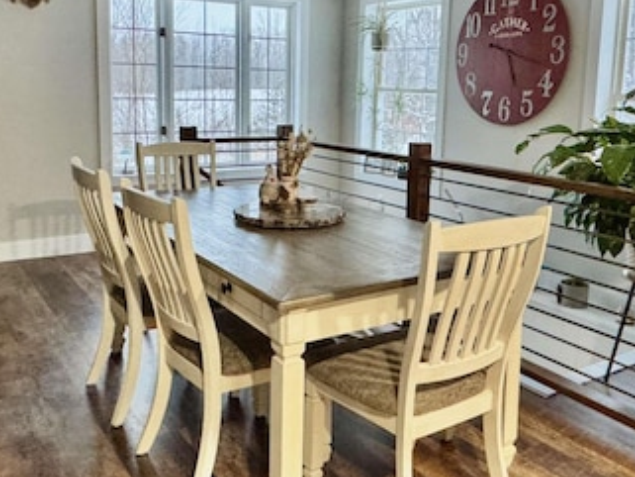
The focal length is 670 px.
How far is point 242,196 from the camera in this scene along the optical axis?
11.1 feet

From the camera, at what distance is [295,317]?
1.88 meters

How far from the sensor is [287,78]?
6003 mm

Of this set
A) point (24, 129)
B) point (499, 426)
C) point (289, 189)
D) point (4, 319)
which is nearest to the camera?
point (499, 426)

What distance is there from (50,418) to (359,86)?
4127 millimetres

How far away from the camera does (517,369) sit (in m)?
2.43

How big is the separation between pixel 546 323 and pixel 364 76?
2.69m

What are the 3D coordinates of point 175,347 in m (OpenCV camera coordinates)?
(-0.48, 0.36, 2.34)

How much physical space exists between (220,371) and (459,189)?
3418mm

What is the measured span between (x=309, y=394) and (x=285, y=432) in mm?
322

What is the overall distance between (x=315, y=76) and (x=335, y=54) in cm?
30

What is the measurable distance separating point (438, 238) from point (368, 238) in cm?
88

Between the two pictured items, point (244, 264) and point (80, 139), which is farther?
point (80, 139)

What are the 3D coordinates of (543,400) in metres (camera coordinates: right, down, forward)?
(0.99, 0.70, 3.00)

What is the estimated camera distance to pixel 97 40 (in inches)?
195

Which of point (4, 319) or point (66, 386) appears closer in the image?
point (66, 386)

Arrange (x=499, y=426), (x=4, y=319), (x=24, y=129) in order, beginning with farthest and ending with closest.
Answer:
(x=24, y=129) → (x=4, y=319) → (x=499, y=426)

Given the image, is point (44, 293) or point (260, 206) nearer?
point (260, 206)

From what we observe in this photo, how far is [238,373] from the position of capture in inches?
85.8

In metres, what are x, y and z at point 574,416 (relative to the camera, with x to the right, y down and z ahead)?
(1.08, 0.74, 2.86)

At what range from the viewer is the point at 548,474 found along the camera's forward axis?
2.44 m

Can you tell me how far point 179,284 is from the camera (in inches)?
80.7

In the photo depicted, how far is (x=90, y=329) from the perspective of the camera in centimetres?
372
